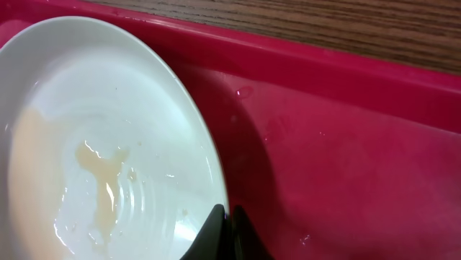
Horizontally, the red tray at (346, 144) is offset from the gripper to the right.
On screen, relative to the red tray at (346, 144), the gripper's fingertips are lower.
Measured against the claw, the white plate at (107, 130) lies left.
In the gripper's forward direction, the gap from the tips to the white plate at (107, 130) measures 4.7 cm.
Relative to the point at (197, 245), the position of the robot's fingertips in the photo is higher.
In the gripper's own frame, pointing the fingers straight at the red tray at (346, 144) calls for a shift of 4.8 cm right and 2.6 cm up.
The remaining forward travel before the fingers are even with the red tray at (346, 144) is 1.2 cm.
